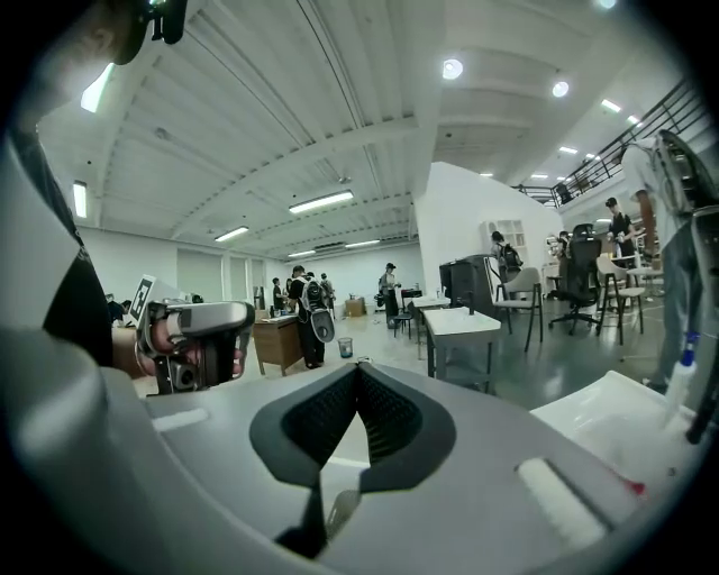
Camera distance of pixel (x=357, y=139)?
Roughly 166 centimetres.

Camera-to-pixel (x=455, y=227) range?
Roughly 341 centimetres.

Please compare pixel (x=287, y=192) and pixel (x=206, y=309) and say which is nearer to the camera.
Pixel (x=206, y=309).

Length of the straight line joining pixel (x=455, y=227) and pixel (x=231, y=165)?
Roughly 437 centimetres.

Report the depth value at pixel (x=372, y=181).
Roughly 292 centimetres.

